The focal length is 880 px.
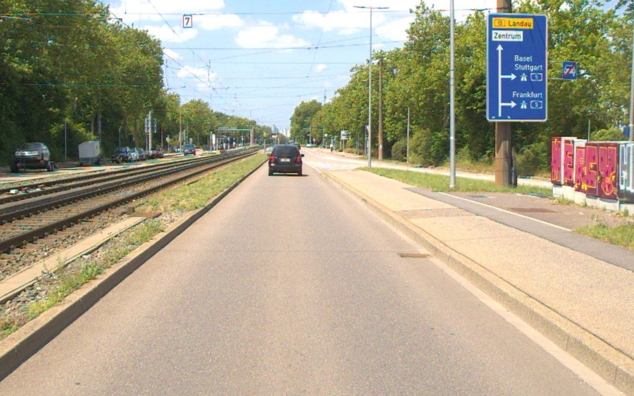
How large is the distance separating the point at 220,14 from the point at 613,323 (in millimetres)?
24145

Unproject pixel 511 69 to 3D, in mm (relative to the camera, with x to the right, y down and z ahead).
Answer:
(6465, -4089, 29188)

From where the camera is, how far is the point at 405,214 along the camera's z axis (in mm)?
18078

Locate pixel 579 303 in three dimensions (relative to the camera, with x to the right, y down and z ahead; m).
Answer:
(2.30, 0.88, 7.81)

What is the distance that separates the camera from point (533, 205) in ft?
63.9

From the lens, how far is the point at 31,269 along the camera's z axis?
9.89m

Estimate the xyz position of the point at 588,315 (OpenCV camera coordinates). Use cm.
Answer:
(222, 91, 730)

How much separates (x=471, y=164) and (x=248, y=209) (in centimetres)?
4592

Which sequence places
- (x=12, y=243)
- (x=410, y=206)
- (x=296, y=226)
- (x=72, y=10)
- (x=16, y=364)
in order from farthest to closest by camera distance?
(x=72, y=10)
(x=410, y=206)
(x=296, y=226)
(x=12, y=243)
(x=16, y=364)

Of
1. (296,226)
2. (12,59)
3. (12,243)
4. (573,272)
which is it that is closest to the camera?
(573,272)

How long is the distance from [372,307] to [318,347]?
1.76 metres

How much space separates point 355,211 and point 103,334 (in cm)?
1388

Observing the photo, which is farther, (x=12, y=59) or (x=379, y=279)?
(x=12, y=59)

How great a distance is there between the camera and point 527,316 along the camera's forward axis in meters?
8.16

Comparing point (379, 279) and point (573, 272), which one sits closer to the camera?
point (573, 272)

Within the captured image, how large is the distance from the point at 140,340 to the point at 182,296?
206 cm

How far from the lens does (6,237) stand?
49.4 feet

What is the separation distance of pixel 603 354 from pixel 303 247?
24.3 ft

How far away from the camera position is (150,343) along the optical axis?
6.83 meters

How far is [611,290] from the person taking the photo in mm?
8347

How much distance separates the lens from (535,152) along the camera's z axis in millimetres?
60882

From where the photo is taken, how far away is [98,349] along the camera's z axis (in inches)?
259
